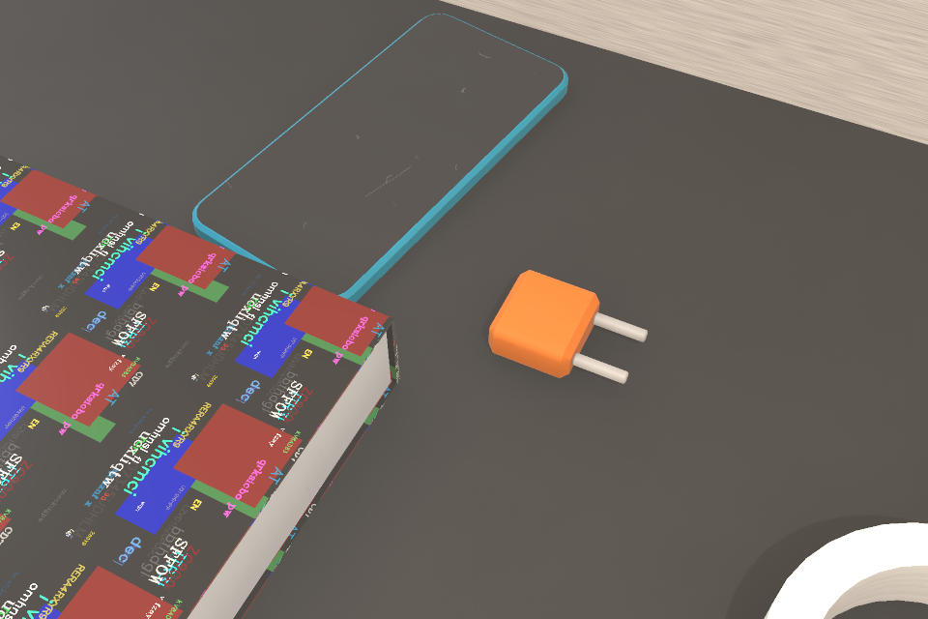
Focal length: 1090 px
Distance, the point at (176, 101) to the charger near (553, 327), in millimetres? A rough figure will do.
199 millimeters.
Which object has the greater depth, the phone near (382, 156) or the charger near (553, 327)?
The phone.
Camera-wise, the point at (349, 101) or the point at (811, 487), which is closer?
The point at (811, 487).
